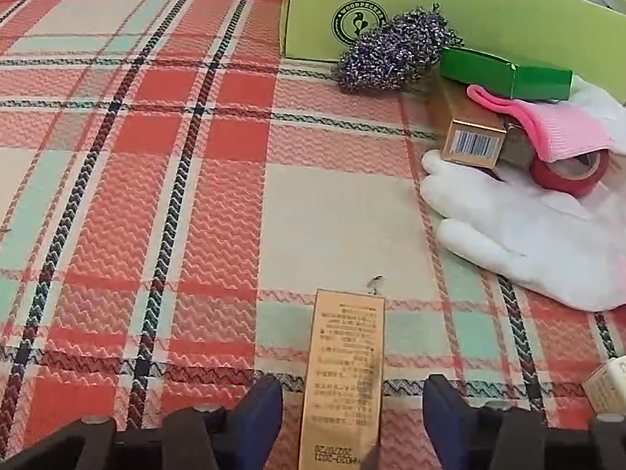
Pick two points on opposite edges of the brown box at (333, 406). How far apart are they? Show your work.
True span ≈ 2.1 cm
Opposite edges: (302, 405), (379, 409)
Span in the image = √((379 − 302)² + (409 − 405)²) = 77 px
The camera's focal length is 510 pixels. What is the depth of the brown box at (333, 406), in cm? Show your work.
Depth = focal length × true span / span in the image = 510 × 2.1 / 77 = 13.9 cm
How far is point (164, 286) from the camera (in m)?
0.198
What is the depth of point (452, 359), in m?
0.201
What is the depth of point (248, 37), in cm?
33.4
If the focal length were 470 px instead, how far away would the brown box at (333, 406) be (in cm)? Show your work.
Depth = focal length × true span / span in the image = 470 × 2.1 / 77 = 12.8 cm
